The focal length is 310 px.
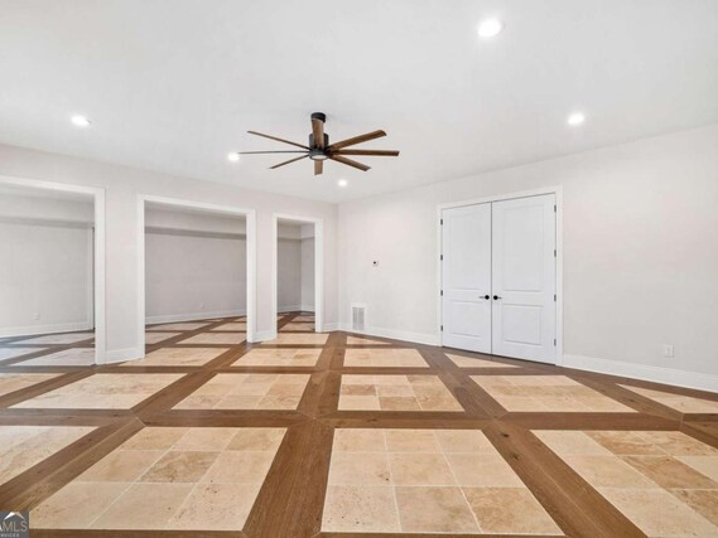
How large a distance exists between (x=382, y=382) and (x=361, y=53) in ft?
10.8

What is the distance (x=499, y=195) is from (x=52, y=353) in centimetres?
753

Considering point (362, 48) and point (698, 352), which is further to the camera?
point (698, 352)

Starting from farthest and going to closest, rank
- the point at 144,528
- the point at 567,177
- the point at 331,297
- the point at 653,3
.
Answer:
the point at 331,297 > the point at 567,177 > the point at 653,3 > the point at 144,528

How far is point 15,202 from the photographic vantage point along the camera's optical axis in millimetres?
6001

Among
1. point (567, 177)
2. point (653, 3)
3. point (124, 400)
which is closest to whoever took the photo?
point (653, 3)

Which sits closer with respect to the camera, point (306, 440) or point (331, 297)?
point (306, 440)

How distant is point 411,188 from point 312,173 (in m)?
2.01

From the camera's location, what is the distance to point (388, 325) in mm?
6343

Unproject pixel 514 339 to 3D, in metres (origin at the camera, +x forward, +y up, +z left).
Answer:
(4.82, -1.07, -2.35)

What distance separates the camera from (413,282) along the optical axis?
5975 mm

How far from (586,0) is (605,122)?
2.00 meters

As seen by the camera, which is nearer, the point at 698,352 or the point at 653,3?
the point at 653,3

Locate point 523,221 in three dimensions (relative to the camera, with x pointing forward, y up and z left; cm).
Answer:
(472, 71, -243)

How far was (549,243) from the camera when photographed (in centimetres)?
449

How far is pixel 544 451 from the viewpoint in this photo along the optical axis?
7.56 ft

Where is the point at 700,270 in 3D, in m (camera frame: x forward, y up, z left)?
(3.54, -0.01, -3.76)

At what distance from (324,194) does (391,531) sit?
5662 millimetres

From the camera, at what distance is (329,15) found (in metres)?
1.95

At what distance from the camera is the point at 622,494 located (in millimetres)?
1869

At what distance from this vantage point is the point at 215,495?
71.3 inches

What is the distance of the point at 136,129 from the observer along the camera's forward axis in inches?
135

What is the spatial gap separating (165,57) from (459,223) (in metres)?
4.46
